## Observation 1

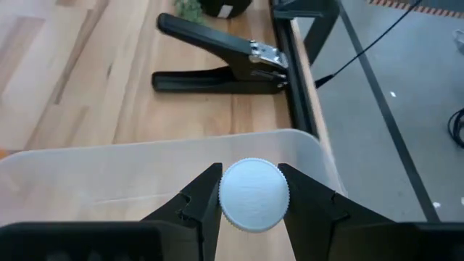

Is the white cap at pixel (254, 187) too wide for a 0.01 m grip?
Yep

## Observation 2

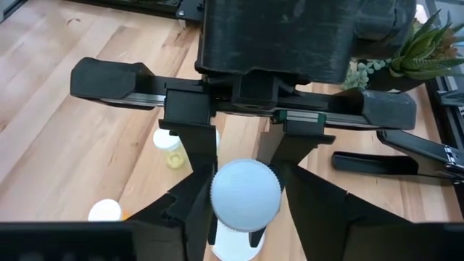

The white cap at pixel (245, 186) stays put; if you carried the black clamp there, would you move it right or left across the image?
Left

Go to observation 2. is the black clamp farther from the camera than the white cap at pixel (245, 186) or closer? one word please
Farther

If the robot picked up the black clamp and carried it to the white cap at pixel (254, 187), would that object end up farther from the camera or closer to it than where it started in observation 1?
Closer

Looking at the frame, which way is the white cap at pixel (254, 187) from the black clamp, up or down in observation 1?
Down

